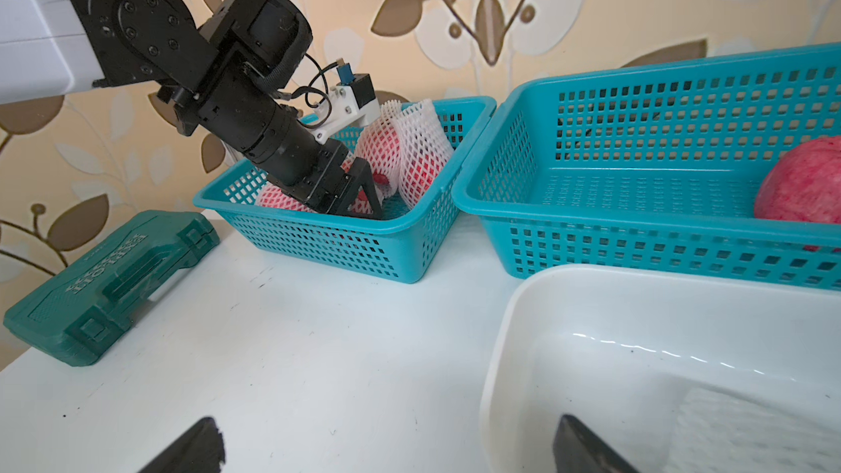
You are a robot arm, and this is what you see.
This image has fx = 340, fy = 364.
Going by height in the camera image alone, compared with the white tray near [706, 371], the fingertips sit lower.
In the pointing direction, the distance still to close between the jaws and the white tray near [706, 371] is 107 millimetres.
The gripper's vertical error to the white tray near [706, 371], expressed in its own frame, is 84 millimetres down.
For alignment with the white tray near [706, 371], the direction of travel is right.
